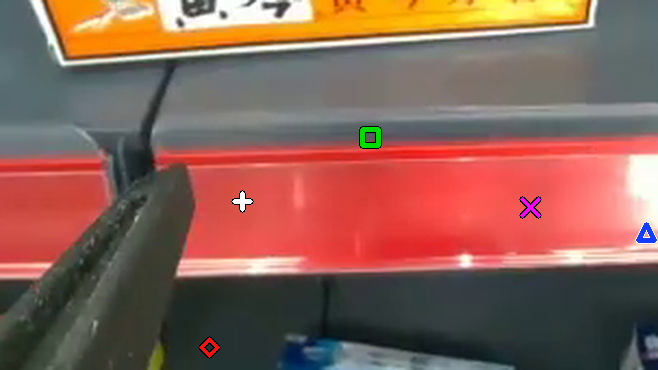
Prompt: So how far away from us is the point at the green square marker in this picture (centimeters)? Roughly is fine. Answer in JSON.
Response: {"result_cm": 23}

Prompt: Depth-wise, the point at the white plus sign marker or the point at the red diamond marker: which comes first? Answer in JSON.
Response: {"result": "point at the white plus sign marker"}

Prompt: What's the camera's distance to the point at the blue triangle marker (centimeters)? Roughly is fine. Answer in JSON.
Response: {"result_cm": 23}

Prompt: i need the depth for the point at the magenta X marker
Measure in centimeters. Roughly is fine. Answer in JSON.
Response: {"result_cm": 23}

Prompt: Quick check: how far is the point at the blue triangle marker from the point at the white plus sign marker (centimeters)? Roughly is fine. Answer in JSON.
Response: {"result_cm": 14}

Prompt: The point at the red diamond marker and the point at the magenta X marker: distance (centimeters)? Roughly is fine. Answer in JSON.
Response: {"result_cm": 48}

